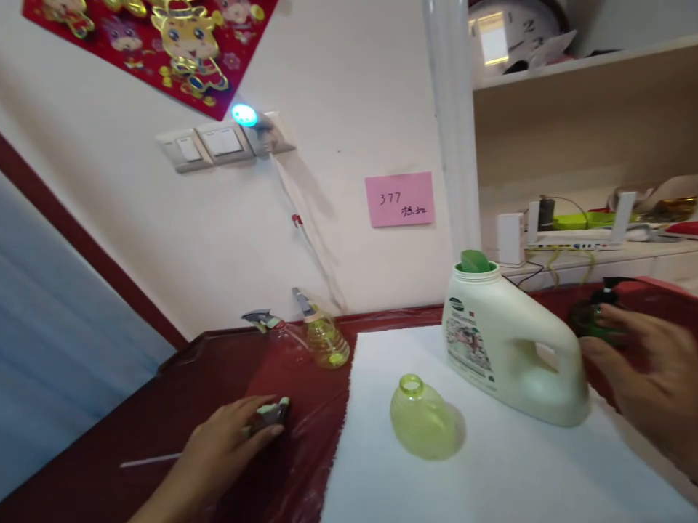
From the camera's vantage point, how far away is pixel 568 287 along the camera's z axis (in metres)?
0.540

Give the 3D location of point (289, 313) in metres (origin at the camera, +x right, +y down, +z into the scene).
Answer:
(-0.163, 0.191, 0.656)

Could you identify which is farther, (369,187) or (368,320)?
(368,320)

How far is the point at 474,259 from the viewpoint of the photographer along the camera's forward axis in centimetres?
28.4

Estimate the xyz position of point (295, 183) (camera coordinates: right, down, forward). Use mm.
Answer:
(-112, -219, 499)

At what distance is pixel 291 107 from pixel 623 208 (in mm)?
787

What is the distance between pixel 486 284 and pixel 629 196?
0.565 m

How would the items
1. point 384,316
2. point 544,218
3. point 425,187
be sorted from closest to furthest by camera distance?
point 425,187
point 384,316
point 544,218

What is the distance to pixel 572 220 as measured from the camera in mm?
707

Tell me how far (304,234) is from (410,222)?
0.802ft

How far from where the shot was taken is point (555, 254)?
1.852 feet

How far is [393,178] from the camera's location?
18.37 inches

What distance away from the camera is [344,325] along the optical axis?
0.612 m

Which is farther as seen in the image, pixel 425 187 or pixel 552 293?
pixel 552 293

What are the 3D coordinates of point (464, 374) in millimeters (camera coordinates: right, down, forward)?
(190, 243, 358)

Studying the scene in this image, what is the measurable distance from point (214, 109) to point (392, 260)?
520mm

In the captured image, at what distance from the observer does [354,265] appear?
1.897 ft

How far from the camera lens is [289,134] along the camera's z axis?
0.452 metres

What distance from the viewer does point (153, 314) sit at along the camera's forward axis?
0.721 meters

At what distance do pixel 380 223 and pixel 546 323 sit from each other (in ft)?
1.242

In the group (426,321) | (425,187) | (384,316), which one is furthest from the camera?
(384,316)

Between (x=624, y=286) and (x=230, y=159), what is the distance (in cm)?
95.6
